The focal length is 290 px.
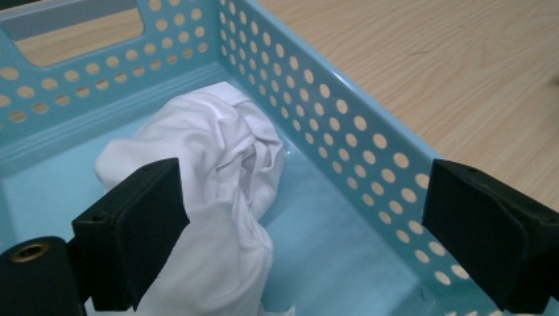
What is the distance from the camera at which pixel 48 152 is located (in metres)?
0.215

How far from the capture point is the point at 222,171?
169 mm

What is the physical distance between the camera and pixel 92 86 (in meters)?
0.223

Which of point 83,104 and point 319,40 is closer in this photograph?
point 83,104

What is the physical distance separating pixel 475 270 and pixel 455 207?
0.017 meters

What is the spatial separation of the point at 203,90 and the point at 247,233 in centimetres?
10.6

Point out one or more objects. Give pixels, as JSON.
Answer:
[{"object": "white cloth", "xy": [218, 198]}]

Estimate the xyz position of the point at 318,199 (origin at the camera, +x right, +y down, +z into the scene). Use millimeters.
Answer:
(28, 30, 209)

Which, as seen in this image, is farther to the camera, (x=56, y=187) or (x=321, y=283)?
(x=56, y=187)

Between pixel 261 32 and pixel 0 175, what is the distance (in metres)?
0.212

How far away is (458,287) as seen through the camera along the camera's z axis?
158 mm

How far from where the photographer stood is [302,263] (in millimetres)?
185

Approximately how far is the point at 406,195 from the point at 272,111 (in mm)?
127

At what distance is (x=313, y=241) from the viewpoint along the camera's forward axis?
19.3 centimetres

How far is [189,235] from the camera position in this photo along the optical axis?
0.397ft

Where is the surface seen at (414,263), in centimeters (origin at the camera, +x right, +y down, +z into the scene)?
(8.5, 6.6, 17.9)

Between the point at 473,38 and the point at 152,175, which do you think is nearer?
the point at 152,175

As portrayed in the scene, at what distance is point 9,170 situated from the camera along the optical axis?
8.07 inches
